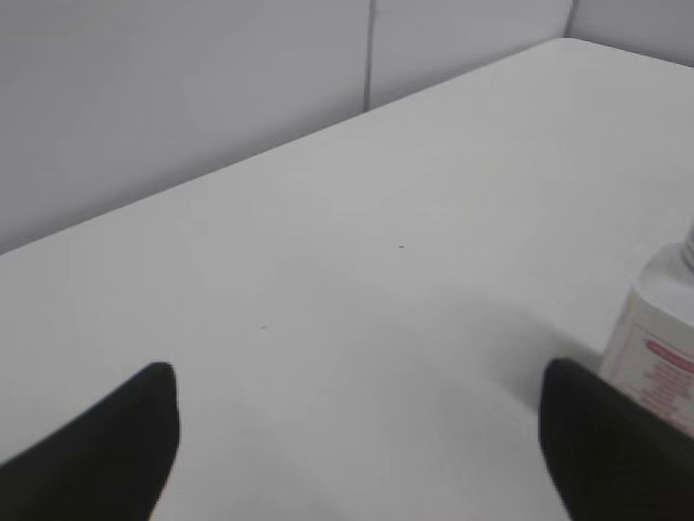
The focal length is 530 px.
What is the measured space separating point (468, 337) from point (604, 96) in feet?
1.37

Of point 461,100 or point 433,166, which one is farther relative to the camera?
point 461,100

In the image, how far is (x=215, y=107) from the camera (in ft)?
1.53

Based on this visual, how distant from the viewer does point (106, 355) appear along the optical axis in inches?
12.27

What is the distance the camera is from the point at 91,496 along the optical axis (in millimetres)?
84

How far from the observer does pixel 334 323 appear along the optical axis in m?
0.33

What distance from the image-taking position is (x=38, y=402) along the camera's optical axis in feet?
0.94

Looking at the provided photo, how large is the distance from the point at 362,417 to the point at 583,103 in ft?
1.53

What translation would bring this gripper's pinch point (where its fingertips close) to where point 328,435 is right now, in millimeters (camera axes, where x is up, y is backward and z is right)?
(-62, -150, -12)

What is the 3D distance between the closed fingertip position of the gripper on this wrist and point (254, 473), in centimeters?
16.0

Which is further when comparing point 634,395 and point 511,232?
point 511,232

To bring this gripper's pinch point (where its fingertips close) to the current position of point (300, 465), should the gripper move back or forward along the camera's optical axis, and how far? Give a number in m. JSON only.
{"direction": "forward", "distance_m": 0.137}

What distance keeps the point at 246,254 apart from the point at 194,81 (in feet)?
0.53

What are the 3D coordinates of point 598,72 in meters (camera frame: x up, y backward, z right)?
(0.208, -0.658, 0.307)

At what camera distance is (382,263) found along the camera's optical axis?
37.5cm

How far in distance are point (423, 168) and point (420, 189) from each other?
0.04 meters

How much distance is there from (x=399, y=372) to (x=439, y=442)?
1.79 inches

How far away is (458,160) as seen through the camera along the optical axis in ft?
1.61

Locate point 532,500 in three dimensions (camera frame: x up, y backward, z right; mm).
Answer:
(-116, -242, 84)

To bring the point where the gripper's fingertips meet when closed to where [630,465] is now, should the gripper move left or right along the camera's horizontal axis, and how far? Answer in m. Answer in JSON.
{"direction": "right", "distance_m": 0.042}

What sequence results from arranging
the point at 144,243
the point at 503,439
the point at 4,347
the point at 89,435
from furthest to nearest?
the point at 144,243 > the point at 4,347 > the point at 503,439 > the point at 89,435

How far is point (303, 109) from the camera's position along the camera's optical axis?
53.6 cm

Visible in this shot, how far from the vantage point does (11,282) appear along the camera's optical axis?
36.2cm

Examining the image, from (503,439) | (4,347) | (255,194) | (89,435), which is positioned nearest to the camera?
(89,435)

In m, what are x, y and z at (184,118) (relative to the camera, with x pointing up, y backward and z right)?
(0.105, -0.453, -0.137)

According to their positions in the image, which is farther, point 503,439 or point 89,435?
point 503,439

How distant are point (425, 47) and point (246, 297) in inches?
15.91
